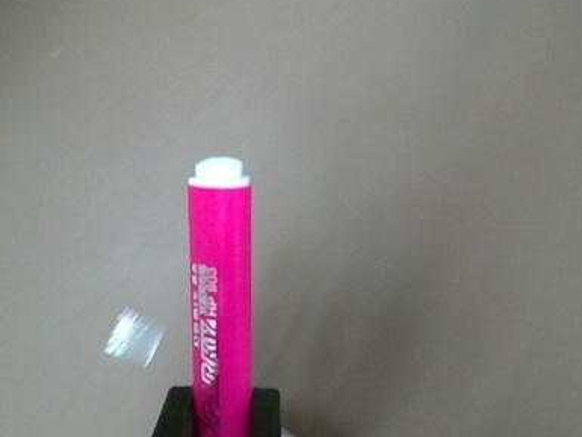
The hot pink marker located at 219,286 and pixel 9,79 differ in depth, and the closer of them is the hot pink marker located at 219,286.
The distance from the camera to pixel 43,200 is 368 mm.
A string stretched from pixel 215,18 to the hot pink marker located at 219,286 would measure 293 mm.
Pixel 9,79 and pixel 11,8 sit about 48 mm from each other.
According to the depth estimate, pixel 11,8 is 373 mm from the camera.
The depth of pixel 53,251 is 366 mm.
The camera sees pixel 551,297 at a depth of 398 mm.
